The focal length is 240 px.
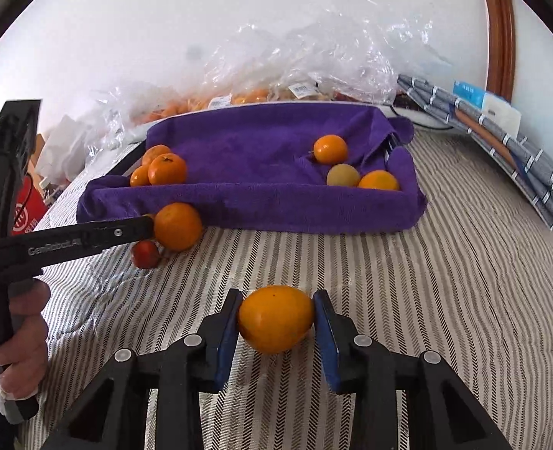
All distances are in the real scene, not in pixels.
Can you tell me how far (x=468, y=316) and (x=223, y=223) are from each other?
0.194 m

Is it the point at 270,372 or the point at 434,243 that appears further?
the point at 434,243

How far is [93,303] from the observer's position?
0.146 metres

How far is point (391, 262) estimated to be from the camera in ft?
0.483

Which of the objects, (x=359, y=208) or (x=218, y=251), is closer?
(x=359, y=208)

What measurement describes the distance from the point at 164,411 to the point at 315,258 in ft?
0.433

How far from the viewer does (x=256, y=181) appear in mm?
222

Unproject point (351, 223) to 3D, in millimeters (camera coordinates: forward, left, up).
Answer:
(159, -52, 1)

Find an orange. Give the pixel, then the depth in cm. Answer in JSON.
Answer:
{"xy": [276, 318], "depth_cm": 9.7}

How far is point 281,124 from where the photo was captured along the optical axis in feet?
1.018

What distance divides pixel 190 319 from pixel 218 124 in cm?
28.8

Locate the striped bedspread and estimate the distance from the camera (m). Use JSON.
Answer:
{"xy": [446, 282], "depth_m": 0.128}

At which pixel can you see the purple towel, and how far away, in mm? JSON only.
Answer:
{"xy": [265, 158], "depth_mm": 244}

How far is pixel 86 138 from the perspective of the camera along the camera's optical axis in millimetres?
327

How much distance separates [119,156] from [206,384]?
0.457m

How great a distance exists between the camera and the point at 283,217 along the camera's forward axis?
0.555 ft

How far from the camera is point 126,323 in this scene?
0.133 meters

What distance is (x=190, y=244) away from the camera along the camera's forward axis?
0.577 ft

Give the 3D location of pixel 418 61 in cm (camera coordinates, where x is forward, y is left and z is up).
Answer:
(22.5, -19.5, 23.0)

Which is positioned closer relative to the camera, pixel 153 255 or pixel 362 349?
pixel 362 349
